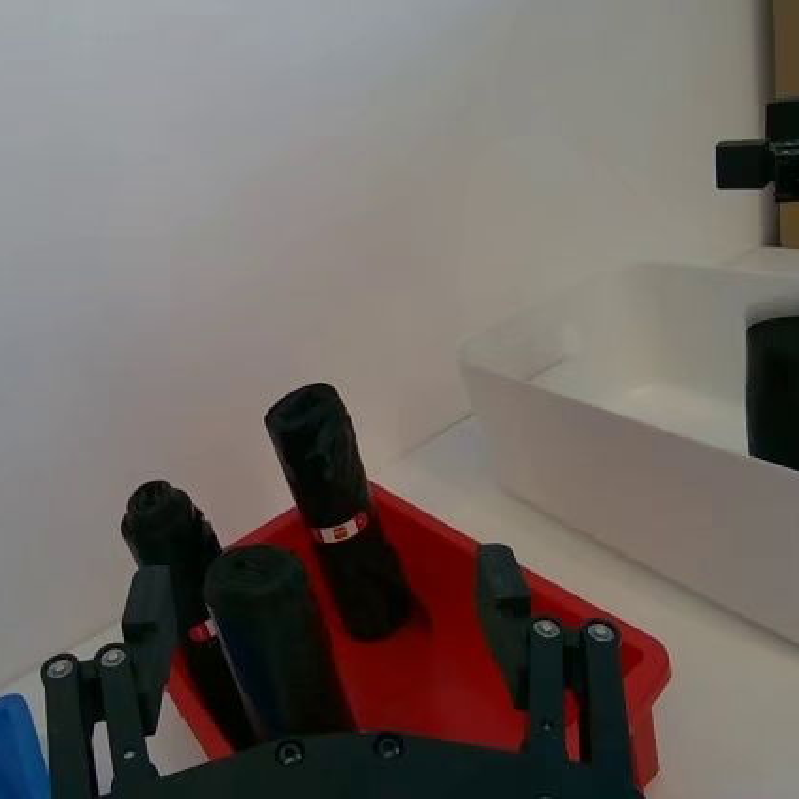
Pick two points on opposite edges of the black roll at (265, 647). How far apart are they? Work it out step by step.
Physical size ≈ 3.9 cm
Edges: (228, 660), (324, 628)
Size in pixels = sqrt((324 - 228)^2 + (660 - 628)^2) = 101 px
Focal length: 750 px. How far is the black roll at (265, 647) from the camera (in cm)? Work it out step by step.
Distance from the camera = focal length * physical size / size in pixels = 750 * 3.9 / 101 = 29.0 cm
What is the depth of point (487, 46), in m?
0.611
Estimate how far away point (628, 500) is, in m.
0.426
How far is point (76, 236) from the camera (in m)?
0.482
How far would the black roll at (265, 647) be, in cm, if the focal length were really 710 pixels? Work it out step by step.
Distance from the camera = focal length * physical size / size in pixels = 710 * 3.9 / 101 = 27.4 cm
